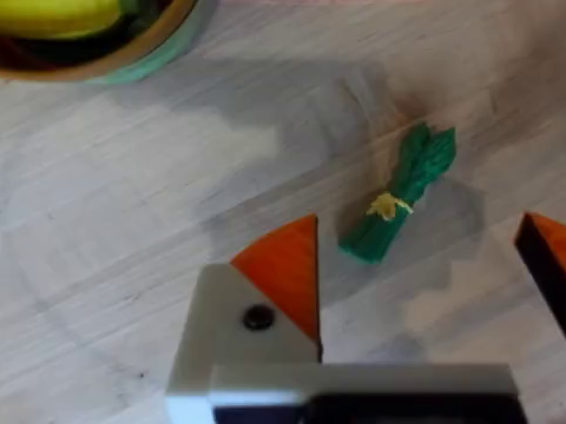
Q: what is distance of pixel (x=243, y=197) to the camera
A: 0.282 m
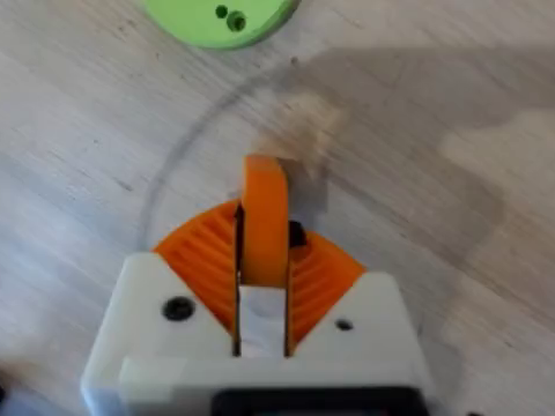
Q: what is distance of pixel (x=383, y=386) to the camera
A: 0.108 m
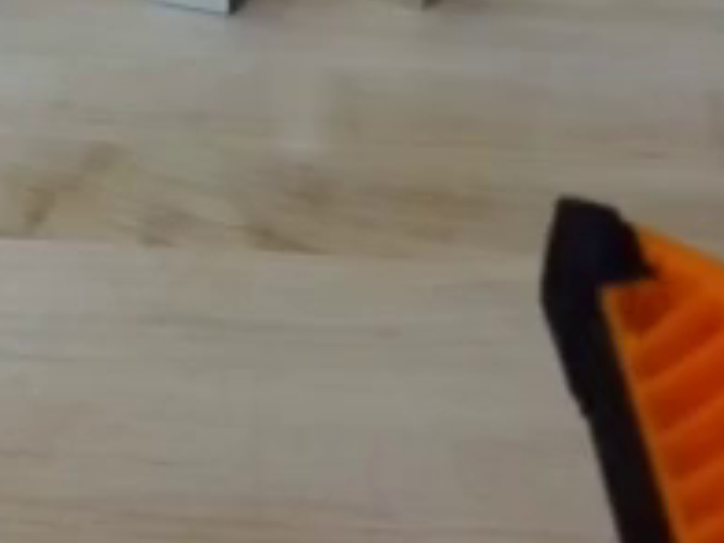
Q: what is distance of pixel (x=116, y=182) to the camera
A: 0.420 m
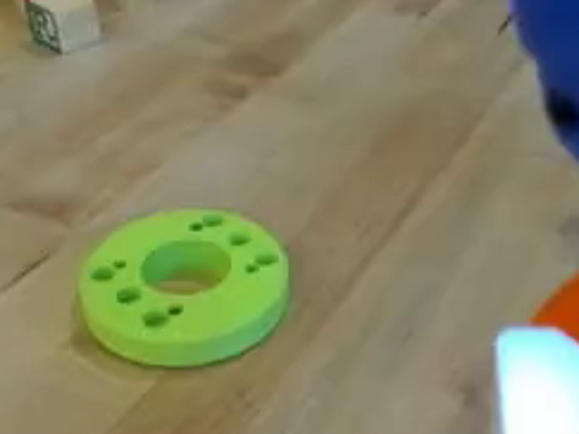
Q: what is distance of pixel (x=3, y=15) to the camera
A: 0.644 m
